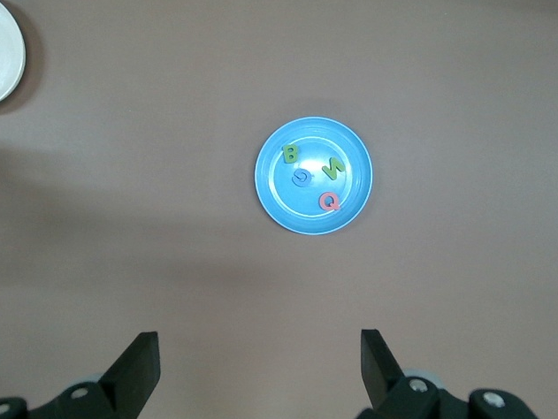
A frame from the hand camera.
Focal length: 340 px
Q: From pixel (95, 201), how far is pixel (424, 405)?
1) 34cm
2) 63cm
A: 2
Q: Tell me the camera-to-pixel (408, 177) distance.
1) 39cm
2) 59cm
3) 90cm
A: 2
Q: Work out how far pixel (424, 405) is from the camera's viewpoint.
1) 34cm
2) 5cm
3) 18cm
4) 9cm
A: 4
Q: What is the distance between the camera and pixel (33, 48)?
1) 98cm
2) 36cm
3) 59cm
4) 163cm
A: 3
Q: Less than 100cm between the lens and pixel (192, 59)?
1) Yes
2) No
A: 1
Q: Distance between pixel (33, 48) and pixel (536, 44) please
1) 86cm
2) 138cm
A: 1
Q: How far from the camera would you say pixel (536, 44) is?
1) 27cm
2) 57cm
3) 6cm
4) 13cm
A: 2
